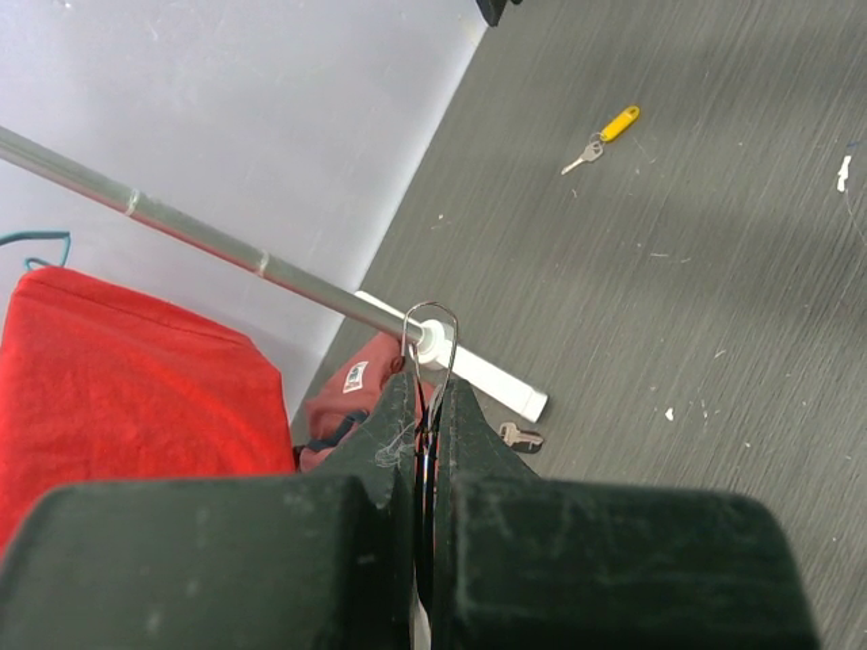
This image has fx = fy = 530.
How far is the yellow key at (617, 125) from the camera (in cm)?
55.2
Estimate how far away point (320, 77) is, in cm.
72.1
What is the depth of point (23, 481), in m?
0.381
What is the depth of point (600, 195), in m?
0.571
